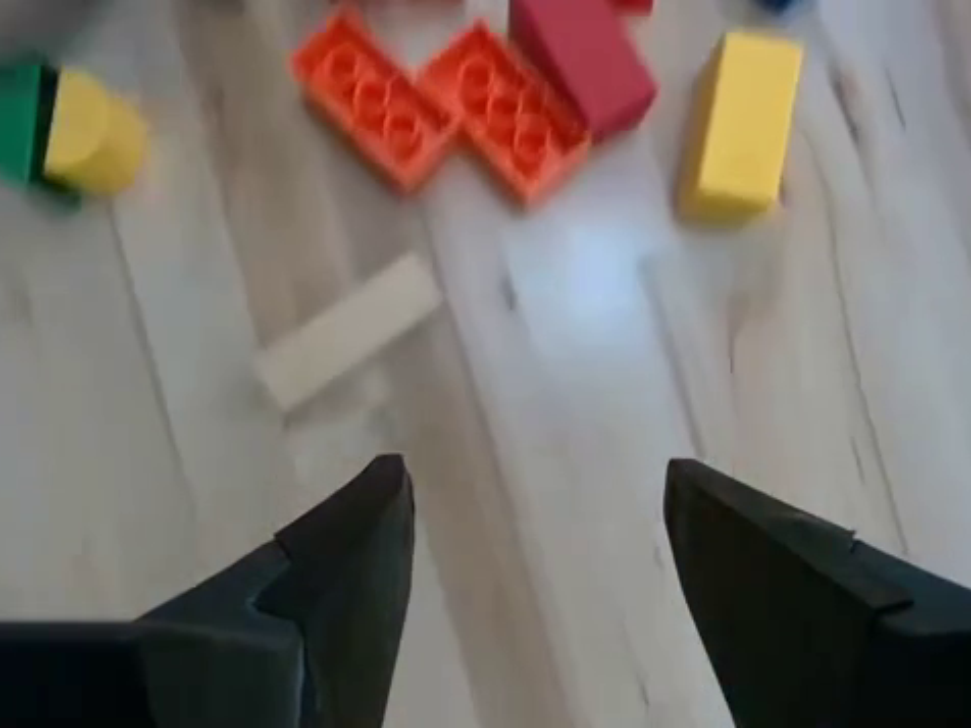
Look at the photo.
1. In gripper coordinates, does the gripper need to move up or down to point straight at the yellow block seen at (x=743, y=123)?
To aim directly at the yellow block seen at (x=743, y=123), the end effector must shift, in its own frame, up.
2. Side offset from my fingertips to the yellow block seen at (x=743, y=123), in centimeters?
8 cm to the right to line up with the yellow block seen at (x=743, y=123).
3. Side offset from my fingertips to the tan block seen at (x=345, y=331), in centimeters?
6 cm to the left to line up with the tan block seen at (x=345, y=331).
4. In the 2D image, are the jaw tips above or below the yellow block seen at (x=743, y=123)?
In the 2D image, the jaw tips are below the yellow block seen at (x=743, y=123).
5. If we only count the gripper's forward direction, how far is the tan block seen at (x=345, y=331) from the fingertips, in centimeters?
Still 15 cm.
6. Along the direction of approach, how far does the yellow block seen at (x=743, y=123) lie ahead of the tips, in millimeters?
Roughly 162 mm.
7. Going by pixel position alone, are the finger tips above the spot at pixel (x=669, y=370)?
No.
